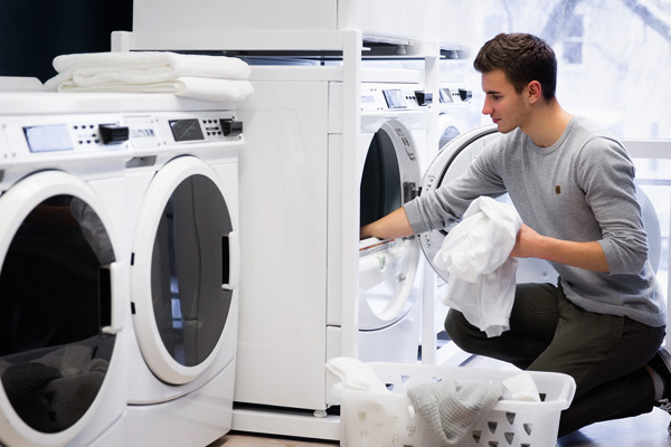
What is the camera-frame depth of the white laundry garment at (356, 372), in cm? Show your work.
Opposite edges: (327, 371), (384, 382)
True size across the line of sight ≈ 14.5 cm
Apparent size = √((384 − 327)² + (382 − 371)²) = 58 px
Focal length ≈ 970 px
Depth = focal length × true size / apparent size = 970 × 14.5 / 58 = 242.5 cm
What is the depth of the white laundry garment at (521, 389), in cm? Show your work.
Opposite edges: (503, 390), (538, 390)
True size across the line of sight ≈ 8.5 cm
Apparent size = 538 − 503 = 35 px
Depth = focal length × true size / apparent size = 970 × 8.5 / 35 = 235.6 cm
